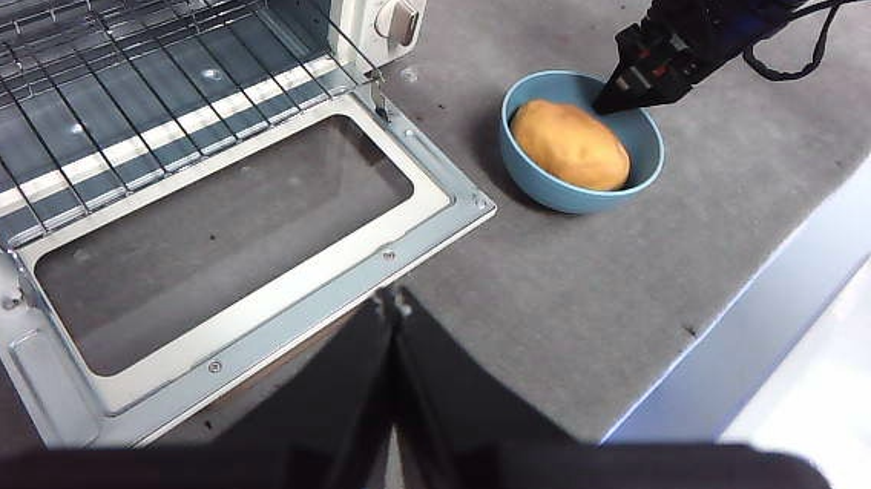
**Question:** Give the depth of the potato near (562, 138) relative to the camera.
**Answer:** 49.4 centimeters from the camera.

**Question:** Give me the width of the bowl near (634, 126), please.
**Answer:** Close to 11.6 centimeters.

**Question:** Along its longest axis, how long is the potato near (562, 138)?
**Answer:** Looks like 9.0 centimeters.

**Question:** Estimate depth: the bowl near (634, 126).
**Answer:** 52.0 centimeters or so.

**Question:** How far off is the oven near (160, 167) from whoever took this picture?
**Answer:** It's about 45.6 centimeters away.

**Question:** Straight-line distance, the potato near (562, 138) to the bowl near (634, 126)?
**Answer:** 6.6 centimeters or so.

